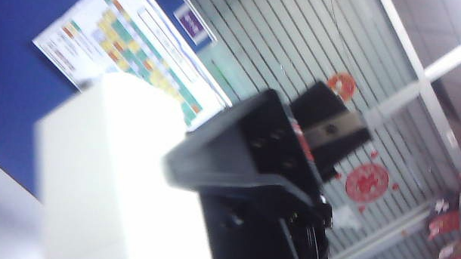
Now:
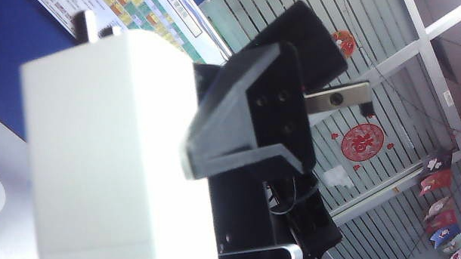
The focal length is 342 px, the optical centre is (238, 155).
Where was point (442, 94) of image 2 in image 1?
[445, 135]
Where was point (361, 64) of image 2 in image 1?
[362, 105]
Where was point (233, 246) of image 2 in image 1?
moved
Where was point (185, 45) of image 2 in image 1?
[181, 90]
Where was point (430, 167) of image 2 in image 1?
[438, 209]
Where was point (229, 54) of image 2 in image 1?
[225, 99]
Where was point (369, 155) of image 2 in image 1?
[375, 196]
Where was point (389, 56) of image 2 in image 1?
[390, 97]
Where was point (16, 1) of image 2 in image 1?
[16, 48]
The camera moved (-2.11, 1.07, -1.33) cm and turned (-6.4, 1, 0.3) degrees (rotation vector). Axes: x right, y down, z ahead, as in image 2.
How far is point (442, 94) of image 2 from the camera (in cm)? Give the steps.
In image 1: (445, 135)
Lens distortion: small
With the camera's turn undone = (445, 135) rotated by (6.4, -1, -0.3) degrees = (439, 96)
Parallax in x = 439 - 442 = -3 px, too small to triangulate
Depth by eye ≈ 227.2 cm
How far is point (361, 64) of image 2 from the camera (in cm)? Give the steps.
In image 1: (362, 105)
Lens distortion: small
With the camera's turn undone = (362, 105) rotated by (6.4, -1, -0.3) degrees = (358, 65)
Parallax in x = 358 - 361 = -3 px, too small to triangulate
Depth by eye ≈ 208.2 cm
